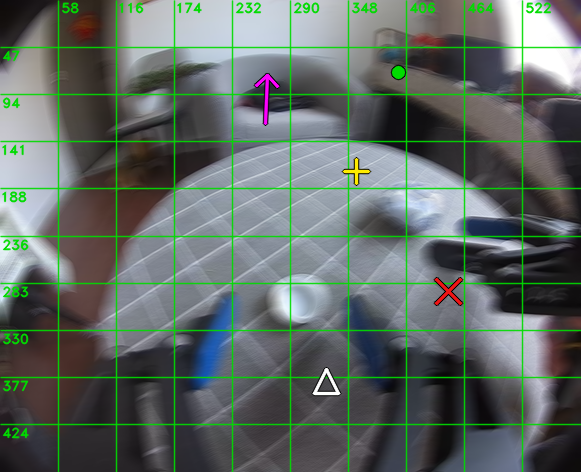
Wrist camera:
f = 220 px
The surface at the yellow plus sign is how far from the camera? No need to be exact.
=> It's roughly 26 cm from the lens.
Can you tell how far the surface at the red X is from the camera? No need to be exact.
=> Approximately 14 cm.
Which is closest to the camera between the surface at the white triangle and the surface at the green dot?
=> That's the surface at the white triangle.
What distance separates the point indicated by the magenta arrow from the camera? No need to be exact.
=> The depth is 109 cm.
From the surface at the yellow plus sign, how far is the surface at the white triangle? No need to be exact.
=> I get 24 cm.
